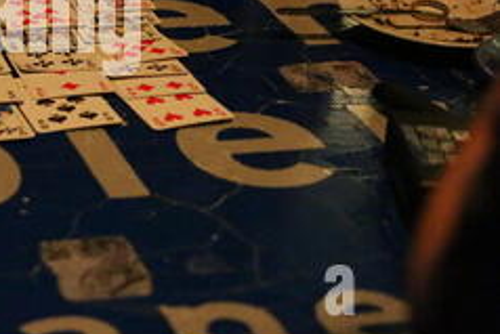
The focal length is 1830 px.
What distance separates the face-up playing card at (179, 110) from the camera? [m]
1.34 m
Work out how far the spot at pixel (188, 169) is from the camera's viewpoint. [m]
1.27 m
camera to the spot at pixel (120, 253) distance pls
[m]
1.17 m
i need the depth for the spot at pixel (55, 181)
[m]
1.25 m
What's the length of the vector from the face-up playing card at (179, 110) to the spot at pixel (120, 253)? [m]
0.19 m
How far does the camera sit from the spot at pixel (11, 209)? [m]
1.22 m
